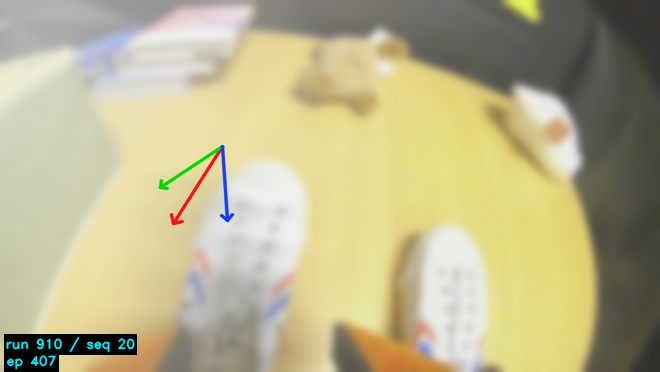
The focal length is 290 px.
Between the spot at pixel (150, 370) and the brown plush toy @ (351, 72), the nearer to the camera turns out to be the spot at pixel (150, 370).
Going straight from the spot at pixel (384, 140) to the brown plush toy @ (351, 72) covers 116 mm.
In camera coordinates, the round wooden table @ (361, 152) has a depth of 349 mm.
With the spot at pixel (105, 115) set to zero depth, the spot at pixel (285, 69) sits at 144 mm.
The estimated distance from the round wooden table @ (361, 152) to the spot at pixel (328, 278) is 183 mm.
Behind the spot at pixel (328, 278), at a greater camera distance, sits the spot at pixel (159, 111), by 114 mm.
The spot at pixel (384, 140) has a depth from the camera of 375 mm.
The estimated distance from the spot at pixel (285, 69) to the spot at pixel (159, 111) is 232 mm.
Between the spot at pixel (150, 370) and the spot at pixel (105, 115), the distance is 417 mm.
